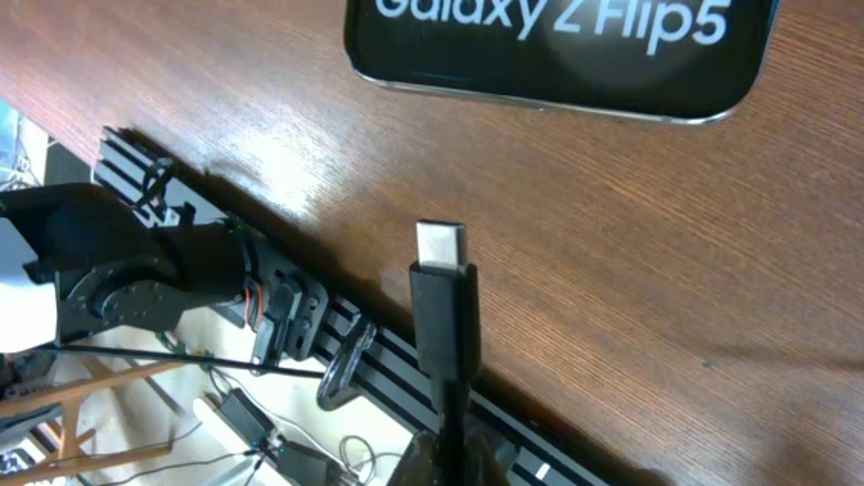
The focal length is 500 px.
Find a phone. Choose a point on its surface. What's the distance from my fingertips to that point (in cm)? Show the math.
Where the fingertips would meet: pixel (455, 457), depth ≈ 9.5 cm
Phone: pixel (656, 60), depth ≈ 7.8 cm
Forward = object depth - fingertip depth = 7.8 - 9.5 = -1.7 cm
Right of the fingertips ≈ 3.2 cm
Down from the fingertips ≈ -6.9 cm
Total distance = sqrt(forward^2 + right^2 + down^2) = sqrt((-1.7)^2 + 3.2^2 + (-6.9)^2) = 7.8 cm
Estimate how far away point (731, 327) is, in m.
0.27
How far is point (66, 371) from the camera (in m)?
1.75
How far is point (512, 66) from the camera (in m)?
0.09
